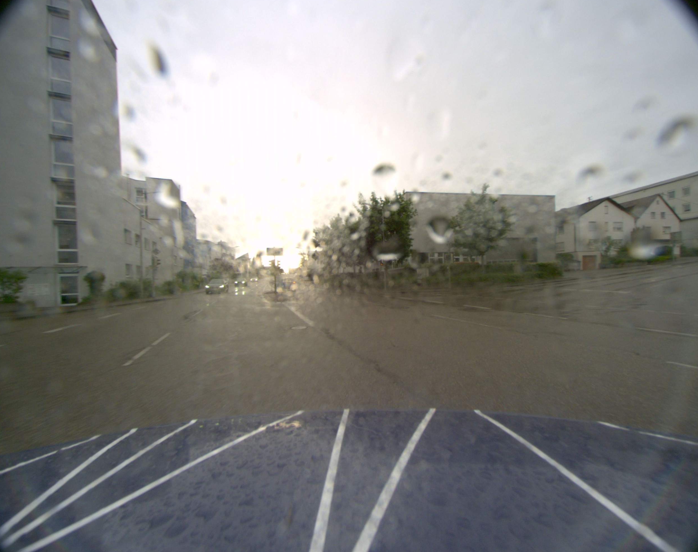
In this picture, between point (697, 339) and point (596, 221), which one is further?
point (596, 221)

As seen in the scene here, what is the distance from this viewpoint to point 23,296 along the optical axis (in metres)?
15.6

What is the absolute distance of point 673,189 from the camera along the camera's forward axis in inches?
2140

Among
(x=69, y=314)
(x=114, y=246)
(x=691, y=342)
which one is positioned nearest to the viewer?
(x=691, y=342)

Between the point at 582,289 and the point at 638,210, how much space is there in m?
51.2

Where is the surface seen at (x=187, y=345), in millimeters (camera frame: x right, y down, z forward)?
(-4075, 1753, 6376)

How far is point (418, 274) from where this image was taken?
25.9m

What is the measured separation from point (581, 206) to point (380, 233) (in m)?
40.6

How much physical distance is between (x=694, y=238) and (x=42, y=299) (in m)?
94.0

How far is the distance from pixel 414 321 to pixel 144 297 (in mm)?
20802

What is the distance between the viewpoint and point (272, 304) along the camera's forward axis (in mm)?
15850

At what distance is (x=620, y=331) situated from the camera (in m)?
7.60

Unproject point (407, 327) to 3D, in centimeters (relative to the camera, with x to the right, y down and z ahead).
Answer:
(194, 169, 832)

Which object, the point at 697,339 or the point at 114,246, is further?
the point at 114,246

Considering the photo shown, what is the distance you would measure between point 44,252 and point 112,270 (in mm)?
4065

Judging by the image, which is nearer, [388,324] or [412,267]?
[388,324]

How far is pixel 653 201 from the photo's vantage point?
47573 millimetres

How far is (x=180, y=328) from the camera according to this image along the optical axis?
8.55 meters

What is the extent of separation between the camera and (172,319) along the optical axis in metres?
10.5

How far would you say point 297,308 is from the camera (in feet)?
44.3

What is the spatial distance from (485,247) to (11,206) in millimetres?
34897

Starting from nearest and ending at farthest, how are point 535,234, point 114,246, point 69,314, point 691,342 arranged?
point 691,342, point 69,314, point 114,246, point 535,234

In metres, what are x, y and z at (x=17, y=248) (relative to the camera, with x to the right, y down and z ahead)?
(-20.56, -1.70, 15.67)
